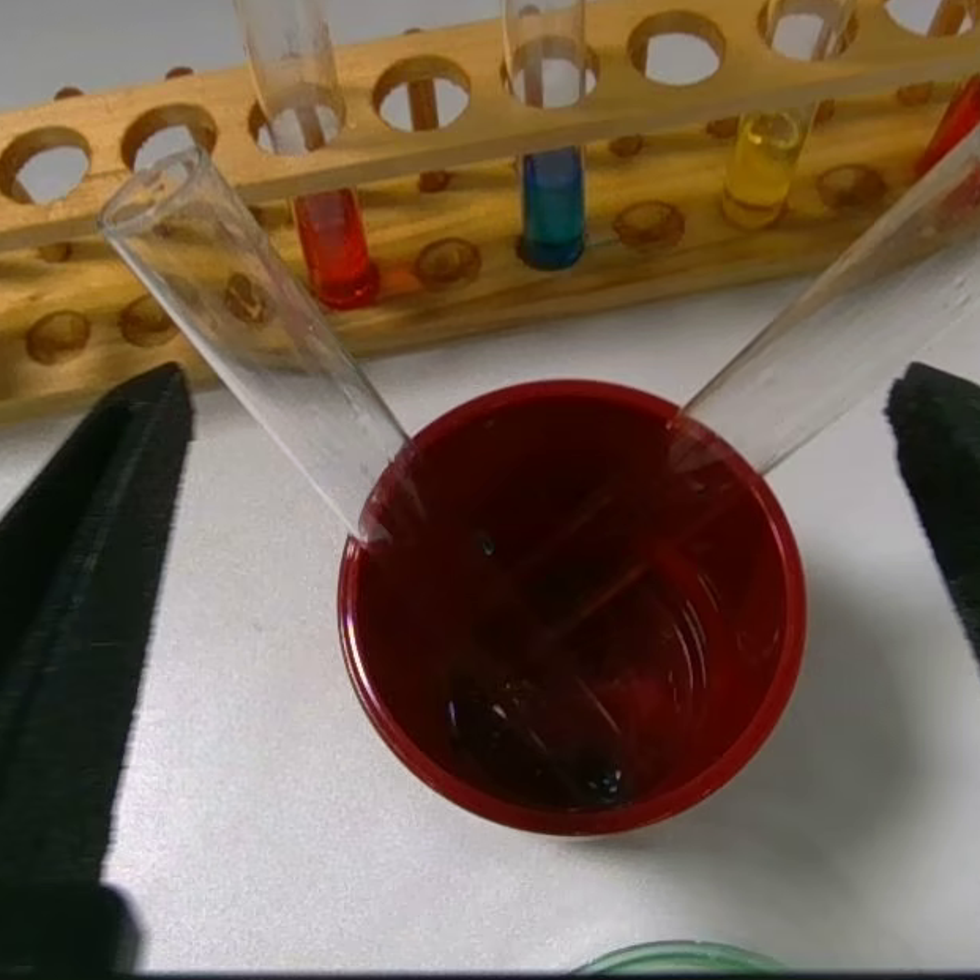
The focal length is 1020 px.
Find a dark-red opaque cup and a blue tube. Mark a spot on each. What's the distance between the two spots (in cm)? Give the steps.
Dark-red opaque cup: at (572, 598), depth ≈ 25.1 cm
Blue tube: at (557, 240), depth ≈ 29.1 cm
Gap in the image plane ≈ 9.5 cm
Depth gap = 29.1 - 25.1 = 4.0 cm
Total distance = √(gap in the image plane² + depth gap²) = √(9.5² + 4.0²) = 10.3 cm
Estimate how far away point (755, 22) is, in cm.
23.7
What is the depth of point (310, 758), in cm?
26.3
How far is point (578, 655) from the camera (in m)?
0.26
